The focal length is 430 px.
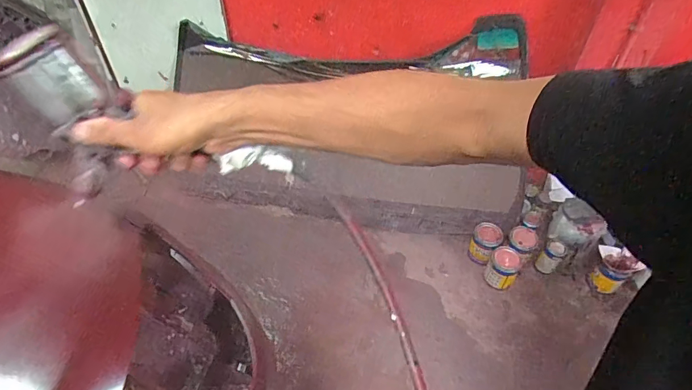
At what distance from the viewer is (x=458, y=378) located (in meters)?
1.326

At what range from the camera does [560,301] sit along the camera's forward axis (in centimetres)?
139.2

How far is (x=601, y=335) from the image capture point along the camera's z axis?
1305 mm

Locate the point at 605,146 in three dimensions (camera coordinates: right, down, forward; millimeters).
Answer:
(178, -33, 295)

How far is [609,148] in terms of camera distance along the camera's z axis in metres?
0.295

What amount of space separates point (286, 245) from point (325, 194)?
0.247m

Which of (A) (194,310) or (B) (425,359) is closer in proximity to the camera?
(A) (194,310)

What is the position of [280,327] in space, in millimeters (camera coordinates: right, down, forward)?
(-221, 447, 1455)

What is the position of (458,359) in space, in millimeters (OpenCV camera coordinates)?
(356, 518, 1364)

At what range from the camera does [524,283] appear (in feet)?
4.746

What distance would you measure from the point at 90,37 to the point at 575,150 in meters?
1.504

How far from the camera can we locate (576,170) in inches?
12.31

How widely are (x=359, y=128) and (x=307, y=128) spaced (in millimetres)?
49

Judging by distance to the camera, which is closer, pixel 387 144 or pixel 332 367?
pixel 387 144

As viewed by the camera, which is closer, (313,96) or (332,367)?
(313,96)

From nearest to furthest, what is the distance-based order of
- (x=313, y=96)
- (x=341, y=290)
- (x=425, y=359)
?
(x=313, y=96), (x=425, y=359), (x=341, y=290)

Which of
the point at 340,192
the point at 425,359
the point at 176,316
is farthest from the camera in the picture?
the point at 340,192

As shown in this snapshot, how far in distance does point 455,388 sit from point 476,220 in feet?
1.885

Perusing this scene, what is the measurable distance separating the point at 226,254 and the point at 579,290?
1.185 m

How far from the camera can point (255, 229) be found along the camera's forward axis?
161.0cm

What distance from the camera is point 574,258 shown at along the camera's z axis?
54.54 inches

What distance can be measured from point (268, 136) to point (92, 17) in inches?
48.72

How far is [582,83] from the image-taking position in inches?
11.38
